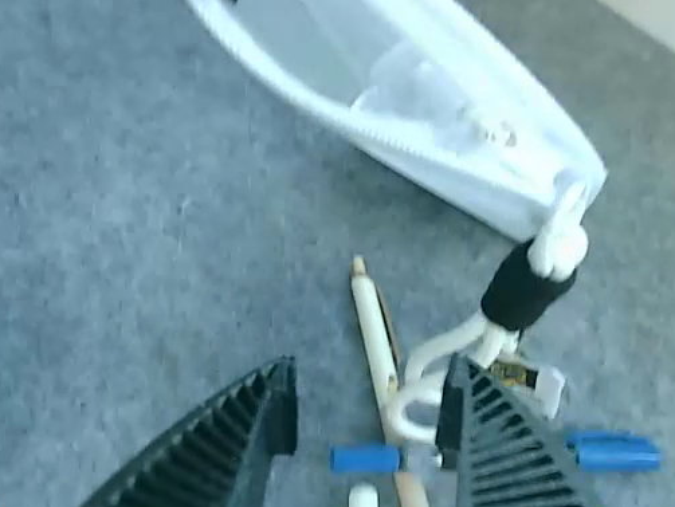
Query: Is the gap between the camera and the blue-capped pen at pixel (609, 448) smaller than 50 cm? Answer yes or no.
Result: Yes
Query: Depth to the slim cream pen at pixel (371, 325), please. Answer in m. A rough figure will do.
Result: Around 0.28 m
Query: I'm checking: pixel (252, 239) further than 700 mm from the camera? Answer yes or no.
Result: No
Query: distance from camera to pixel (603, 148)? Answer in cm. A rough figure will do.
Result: Around 38 cm
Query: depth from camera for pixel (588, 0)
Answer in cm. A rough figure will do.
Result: Around 49 cm
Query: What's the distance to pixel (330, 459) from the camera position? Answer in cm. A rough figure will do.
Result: Around 24 cm
